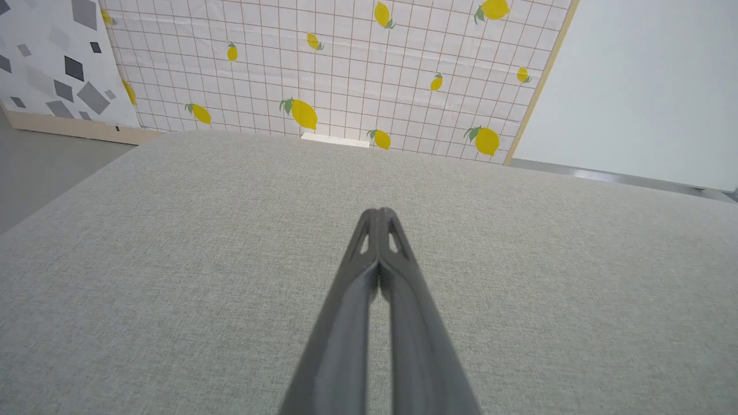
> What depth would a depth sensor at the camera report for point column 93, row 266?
7.8 inches
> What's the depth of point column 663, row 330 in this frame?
7.8 inches
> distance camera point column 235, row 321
6.8 inches
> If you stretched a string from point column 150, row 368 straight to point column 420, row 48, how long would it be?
32.4 inches
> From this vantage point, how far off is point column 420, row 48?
29.6 inches
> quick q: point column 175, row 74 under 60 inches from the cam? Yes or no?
yes
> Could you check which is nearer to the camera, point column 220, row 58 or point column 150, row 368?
point column 150, row 368
